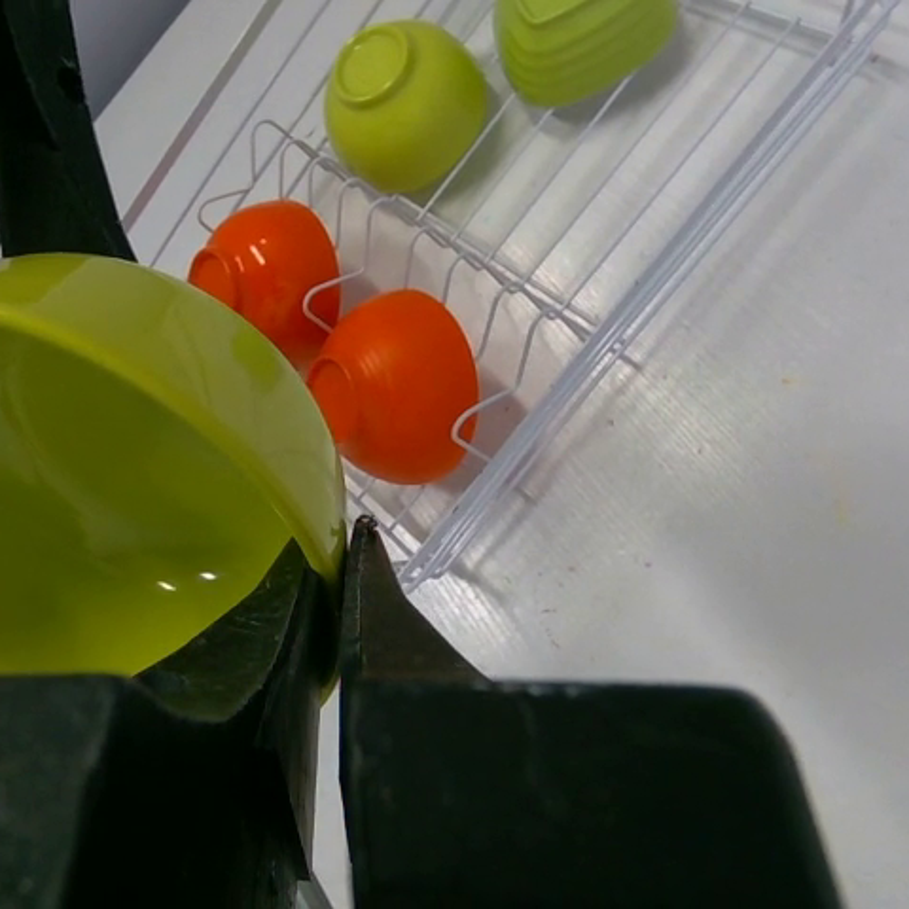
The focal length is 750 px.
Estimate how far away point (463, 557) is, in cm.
45.7
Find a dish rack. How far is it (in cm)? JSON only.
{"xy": [563, 235], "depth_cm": 46.2}
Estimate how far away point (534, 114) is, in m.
0.49
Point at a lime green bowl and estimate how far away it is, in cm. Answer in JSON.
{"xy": [563, 48], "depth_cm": 42.3}
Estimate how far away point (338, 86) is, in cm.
46.4
